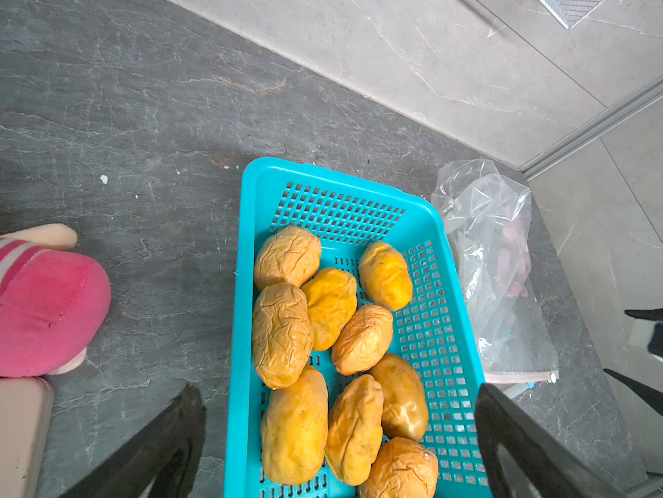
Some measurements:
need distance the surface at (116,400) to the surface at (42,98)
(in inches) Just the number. 12.0
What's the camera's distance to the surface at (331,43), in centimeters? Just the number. 54.6
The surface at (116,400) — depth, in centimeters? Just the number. 25.5
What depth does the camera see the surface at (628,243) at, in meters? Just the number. 0.662
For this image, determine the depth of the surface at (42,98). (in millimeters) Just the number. 315
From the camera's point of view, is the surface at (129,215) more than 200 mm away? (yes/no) yes
